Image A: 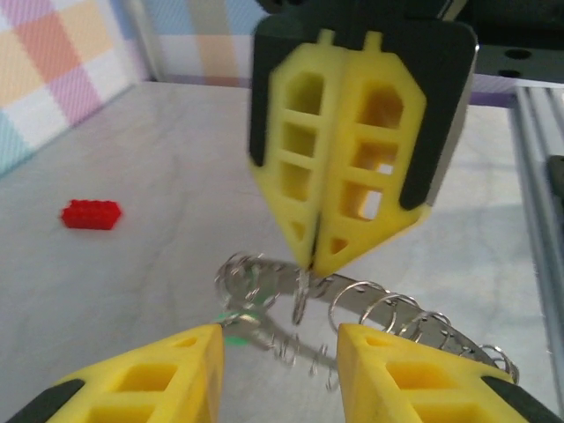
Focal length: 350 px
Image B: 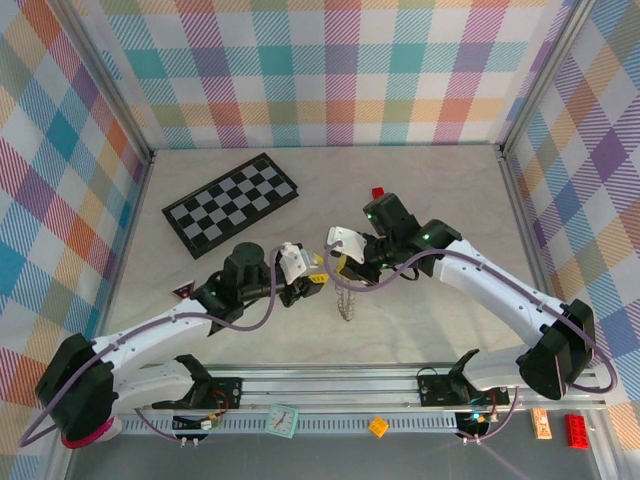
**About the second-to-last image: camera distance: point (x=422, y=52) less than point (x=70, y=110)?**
Yes

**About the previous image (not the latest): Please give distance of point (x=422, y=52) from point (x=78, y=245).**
Roughly 17.0 inches

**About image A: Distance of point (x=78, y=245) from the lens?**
Roughly 15.9 inches

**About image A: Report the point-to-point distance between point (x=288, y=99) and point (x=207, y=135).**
Roughly 19.4 inches

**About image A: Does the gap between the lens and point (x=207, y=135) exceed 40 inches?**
No

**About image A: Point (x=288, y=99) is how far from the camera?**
Roughly 3.6 inches

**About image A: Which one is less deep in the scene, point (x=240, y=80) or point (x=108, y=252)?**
Point (x=108, y=252)

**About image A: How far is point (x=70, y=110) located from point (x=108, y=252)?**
Roughly 15.3 inches

